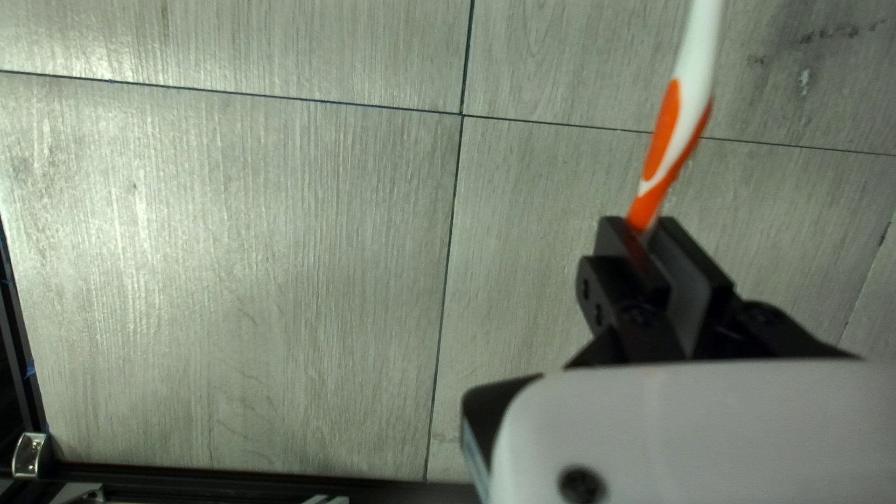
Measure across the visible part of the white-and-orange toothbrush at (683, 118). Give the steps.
Physical span ≈ 1.1 cm
Edges: (660, 111), (705, 125)
Span in pixels = sqrt((705 - 660)^2 + (125 - 111)^2) = 47 px
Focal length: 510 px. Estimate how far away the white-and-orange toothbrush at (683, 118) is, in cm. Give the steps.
Depth = focal length * physical span / span in pixels = 510 * 1.1 / 47 = 11.9 cm
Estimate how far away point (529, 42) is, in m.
0.31
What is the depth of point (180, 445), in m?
0.41
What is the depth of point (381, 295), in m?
0.37
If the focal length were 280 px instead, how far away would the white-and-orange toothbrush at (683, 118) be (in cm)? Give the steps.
Depth = focal length * physical span / span in pixels = 280 * 1.1 / 47 = 6.6 cm
